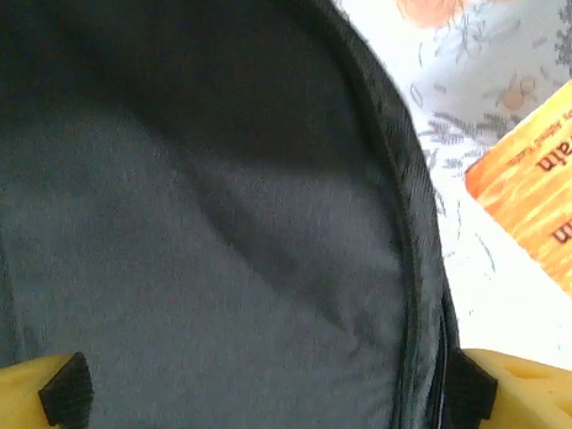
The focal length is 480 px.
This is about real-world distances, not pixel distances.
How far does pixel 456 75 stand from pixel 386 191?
0.141 m

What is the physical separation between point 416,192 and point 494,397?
0.272 feet

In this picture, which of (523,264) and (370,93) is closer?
(370,93)

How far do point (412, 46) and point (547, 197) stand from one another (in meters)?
0.109

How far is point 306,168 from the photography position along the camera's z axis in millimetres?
150

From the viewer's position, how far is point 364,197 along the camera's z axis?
153mm

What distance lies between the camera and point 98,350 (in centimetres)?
16.4

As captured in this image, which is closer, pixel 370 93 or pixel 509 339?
pixel 370 93

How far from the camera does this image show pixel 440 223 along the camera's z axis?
0.271 metres

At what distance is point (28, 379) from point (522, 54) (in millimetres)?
278

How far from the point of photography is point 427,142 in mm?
263

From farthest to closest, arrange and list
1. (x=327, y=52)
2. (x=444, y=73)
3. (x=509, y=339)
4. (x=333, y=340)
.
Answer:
(x=509, y=339)
(x=444, y=73)
(x=333, y=340)
(x=327, y=52)

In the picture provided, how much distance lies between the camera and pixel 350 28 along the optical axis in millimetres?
142

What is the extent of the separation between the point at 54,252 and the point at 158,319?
43 mm

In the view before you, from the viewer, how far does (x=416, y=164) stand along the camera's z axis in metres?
0.154

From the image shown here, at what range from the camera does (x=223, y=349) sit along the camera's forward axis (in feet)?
0.553

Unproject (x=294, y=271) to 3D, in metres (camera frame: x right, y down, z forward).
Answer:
(0.002, 0.019, 0.162)

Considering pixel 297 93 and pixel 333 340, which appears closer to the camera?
pixel 297 93

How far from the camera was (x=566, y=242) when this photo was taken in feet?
0.612

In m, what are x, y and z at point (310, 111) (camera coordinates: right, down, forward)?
(0.007, -0.031, 0.146)

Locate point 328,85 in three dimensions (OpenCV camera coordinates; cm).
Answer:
(1.3, -3.9, 14.4)

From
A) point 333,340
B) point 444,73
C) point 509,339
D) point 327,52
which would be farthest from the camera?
point 509,339

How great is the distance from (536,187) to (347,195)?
8.9 centimetres
